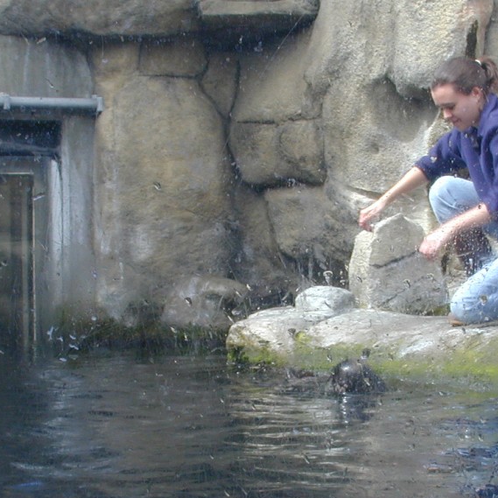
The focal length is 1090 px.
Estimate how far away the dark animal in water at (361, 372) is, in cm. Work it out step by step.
Edges: (330, 382), (384, 382)
Real size ≈ 25.6 cm
Size in pixels = 384 - 330 = 54 px
Depth = focal length · real size / size in pixels = 1090 · 25.6 / 54 = 516.7 cm
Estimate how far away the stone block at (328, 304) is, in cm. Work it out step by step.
Edges: (294, 302), (355, 303)
Real size ≈ 38.0 cm
Size in pixels = √((355 - 294)² + (303 - 302)²) = 61 px
Depth = focal length · real size / size in pixels = 1090 · 38.0 / 61 = 679.0 cm
